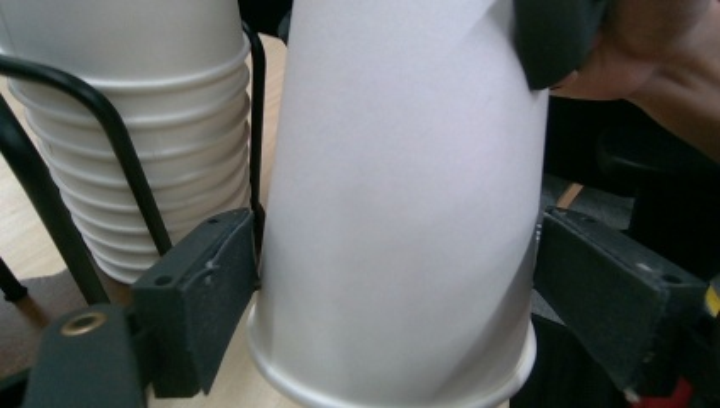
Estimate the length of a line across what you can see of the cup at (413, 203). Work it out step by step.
True size ≈ 6.1 cm
Opposite edges: (269, 197), (539, 210)
Apparent size = √((539 - 269)² + (210 - 197)²) = 270 px
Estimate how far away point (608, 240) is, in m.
0.07
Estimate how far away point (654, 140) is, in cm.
31.5
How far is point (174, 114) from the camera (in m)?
0.14
